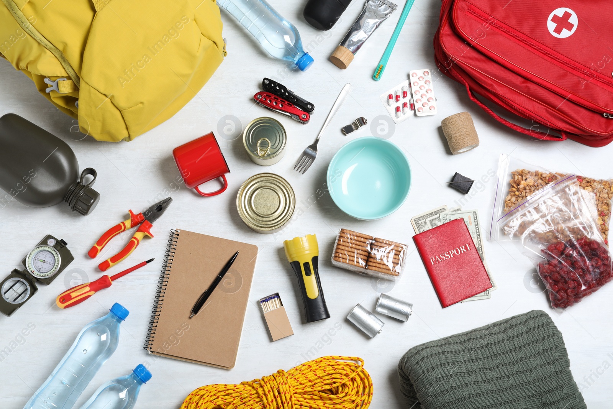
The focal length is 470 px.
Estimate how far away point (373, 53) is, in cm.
82.1
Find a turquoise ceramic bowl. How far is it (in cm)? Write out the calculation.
Pixel: (369, 178)
Opposite edges: (329, 191), (408, 165)
Size in the image = √((408 - 329)² + (191 - 165)²) = 83 px
Actual size ≈ 14.0 cm
Depth = focal length × actual size / size in the image = 470 × 14.0 / 83 = 79.3 cm
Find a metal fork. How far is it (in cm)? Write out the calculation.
Pixel: (312, 147)
Opposite edges: (299, 172), (349, 83)
Size in the image = √((349 - 299)² + (172 - 83)²) = 102 px
Actual size ≈ 17.3 cm
Depth = focal length × actual size / size in the image = 470 × 17.3 / 102 = 79.7 cm
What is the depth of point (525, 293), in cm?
78.9
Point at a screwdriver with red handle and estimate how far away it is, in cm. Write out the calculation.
Pixel: (90, 288)
Opposite edges: (55, 303), (152, 260)
Size in the image = √((152 - 55)² + (303 - 260)²) = 106 px
Actual size ≈ 16.8 cm
Depth = focal length × actual size / size in the image = 470 × 16.8 / 106 = 74.5 cm
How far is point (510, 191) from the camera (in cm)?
79.9
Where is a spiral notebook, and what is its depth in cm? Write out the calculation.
Pixel: (185, 291)
Opposite edges: (189, 361), (213, 237)
Size in the image = √((213 - 189)² + (361 - 237)²) = 126 px
Actual size ≈ 20.5 cm
Depth = focal length × actual size / size in the image = 470 × 20.5 / 126 = 76.5 cm
